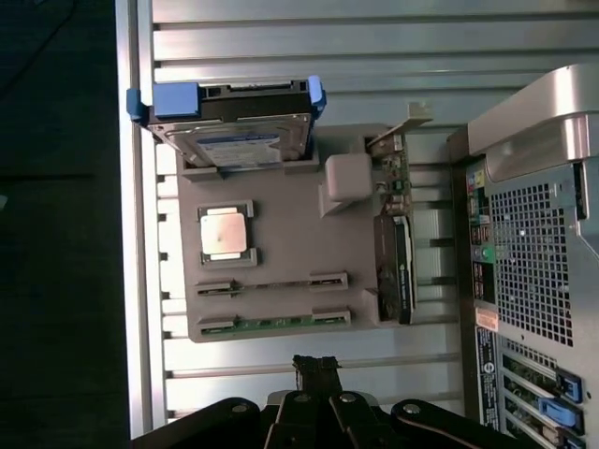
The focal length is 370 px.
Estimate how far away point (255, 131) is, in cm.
24.8
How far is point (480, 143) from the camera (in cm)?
31.0
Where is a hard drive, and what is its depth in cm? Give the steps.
Position in the image: (229, 128)
Endpoints: (148, 129), (313, 122)
Size in the image = sqrt((313 - 148)^2 + (129 - 122)^2) = 165 px
Physical size ≈ 10.5 cm
Depth = focal length * physical size / size in the image = 370 * 10.5 / 165 = 23.5 cm
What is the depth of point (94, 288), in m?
1.188
